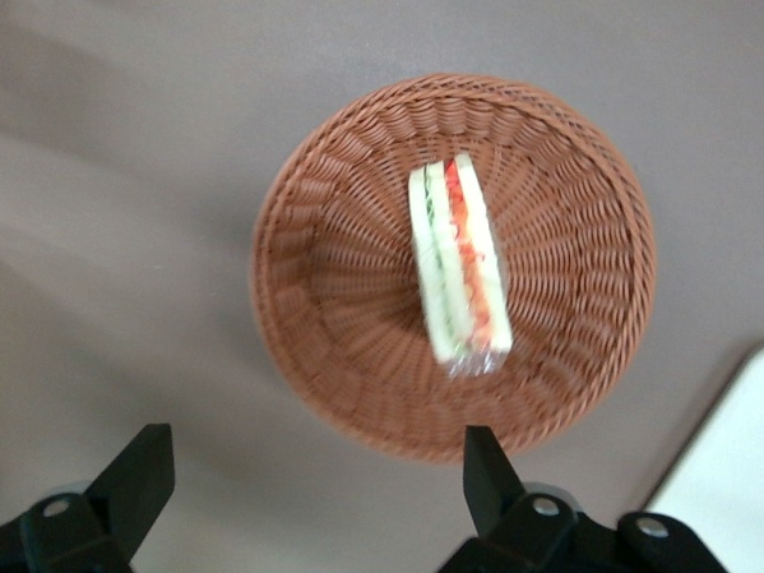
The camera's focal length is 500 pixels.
[request] Which way, left or right, should a helper shove the sandwich, as seen by the camera, so the gap between it and the gripper shrinks?
A) left B) right
[reply] A) left
[request] Which direction, right or left, do you sweep the sandwich to get it closer to the gripper, as the camera sees it?
A) left B) right
[reply] A) left
